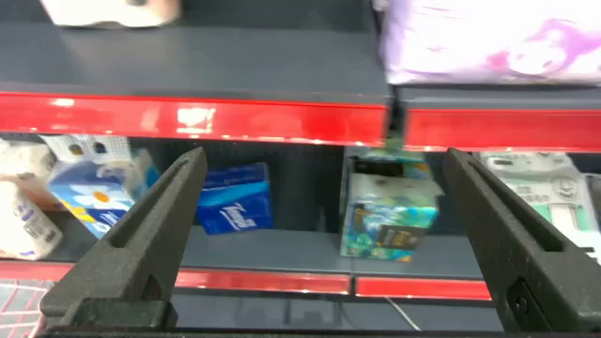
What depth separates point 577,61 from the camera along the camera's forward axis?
26.8 cm

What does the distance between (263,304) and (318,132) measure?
794mm

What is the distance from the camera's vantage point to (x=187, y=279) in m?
0.609

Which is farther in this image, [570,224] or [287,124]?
[570,224]

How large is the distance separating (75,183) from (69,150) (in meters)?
0.058

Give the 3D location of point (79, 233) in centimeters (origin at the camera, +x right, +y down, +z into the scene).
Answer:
(-48.6, 13.7, 66.9)

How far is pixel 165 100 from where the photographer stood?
11.57 inches

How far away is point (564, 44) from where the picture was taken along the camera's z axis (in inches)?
10.18

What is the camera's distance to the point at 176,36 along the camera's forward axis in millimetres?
370

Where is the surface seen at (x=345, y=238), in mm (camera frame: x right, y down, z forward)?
(78, 121, 554)

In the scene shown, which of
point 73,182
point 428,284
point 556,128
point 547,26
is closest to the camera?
point 547,26

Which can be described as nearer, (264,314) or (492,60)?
(492,60)

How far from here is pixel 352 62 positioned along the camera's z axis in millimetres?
322

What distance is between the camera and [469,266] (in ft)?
1.960

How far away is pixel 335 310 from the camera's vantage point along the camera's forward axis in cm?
91.9

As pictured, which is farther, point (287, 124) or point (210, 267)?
point (210, 267)

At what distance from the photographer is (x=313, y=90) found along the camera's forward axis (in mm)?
287

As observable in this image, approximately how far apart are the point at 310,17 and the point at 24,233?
0.654m

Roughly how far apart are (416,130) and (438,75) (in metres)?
0.057

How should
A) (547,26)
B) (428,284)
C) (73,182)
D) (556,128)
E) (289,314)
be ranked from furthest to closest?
(289,314) > (428,284) > (73,182) > (556,128) > (547,26)

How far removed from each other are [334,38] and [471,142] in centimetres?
19.1

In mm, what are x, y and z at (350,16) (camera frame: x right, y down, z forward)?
(64, -202, 402)

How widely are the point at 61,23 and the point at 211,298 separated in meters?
0.821
